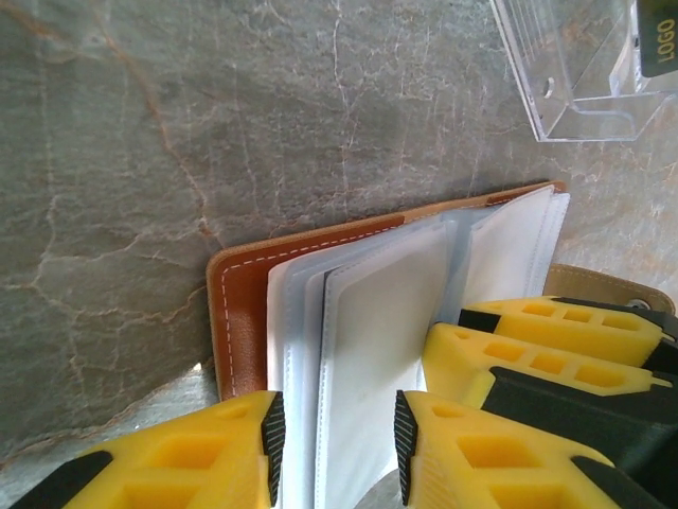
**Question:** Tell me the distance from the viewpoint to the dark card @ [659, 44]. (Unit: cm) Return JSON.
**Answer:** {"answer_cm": 12.9}

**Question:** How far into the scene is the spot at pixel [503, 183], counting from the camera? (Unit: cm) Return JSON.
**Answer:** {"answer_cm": 15.6}

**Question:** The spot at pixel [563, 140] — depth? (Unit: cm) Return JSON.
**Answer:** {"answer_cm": 17.2}

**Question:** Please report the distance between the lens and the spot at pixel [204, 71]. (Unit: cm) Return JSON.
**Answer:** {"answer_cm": 7.8}

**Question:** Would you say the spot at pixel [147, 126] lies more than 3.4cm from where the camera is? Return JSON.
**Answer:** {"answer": true}

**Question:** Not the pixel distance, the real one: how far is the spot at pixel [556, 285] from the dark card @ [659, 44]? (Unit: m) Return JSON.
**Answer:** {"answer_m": 0.113}

